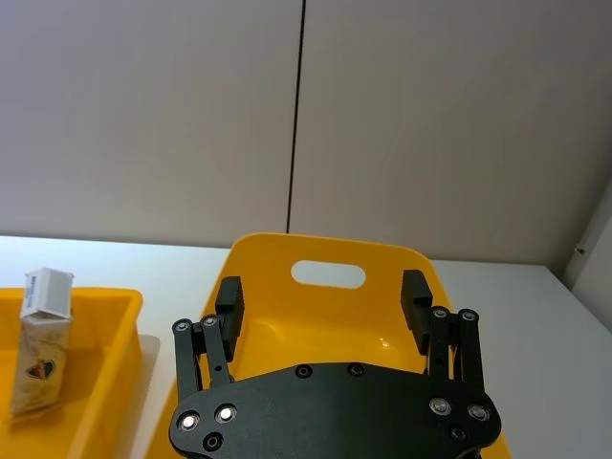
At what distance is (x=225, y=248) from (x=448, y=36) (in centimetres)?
40.7

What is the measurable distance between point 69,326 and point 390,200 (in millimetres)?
406

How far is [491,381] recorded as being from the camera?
392 millimetres

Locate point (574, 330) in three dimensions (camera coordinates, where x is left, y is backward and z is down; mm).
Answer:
(-343, -479, 131)

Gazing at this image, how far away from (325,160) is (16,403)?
0.399 metres

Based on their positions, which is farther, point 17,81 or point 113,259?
point 113,259

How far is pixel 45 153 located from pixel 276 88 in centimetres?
31.3

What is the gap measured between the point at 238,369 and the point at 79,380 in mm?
148

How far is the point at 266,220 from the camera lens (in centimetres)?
55.5

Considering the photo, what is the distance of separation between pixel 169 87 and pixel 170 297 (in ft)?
0.831

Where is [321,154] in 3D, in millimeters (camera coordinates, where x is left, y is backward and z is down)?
(-19, -491, -97)

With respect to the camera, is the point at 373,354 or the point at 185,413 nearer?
the point at 185,413

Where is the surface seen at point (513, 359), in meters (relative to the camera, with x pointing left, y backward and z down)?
(-0.234, -0.423, 0.148)

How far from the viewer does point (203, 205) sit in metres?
0.535

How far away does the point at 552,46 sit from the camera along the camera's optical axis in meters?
0.408

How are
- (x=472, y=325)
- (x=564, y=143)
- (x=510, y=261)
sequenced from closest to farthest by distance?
1. (x=472, y=325)
2. (x=564, y=143)
3. (x=510, y=261)

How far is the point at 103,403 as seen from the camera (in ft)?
0.872

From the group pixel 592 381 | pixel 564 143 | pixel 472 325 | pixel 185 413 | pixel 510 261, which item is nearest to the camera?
pixel 185 413

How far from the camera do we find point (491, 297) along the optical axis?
51.4 centimetres

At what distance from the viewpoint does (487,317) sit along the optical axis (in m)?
0.478

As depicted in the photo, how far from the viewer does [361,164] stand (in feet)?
1.642

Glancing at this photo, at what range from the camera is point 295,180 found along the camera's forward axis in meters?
0.514

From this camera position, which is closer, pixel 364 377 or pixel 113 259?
pixel 364 377
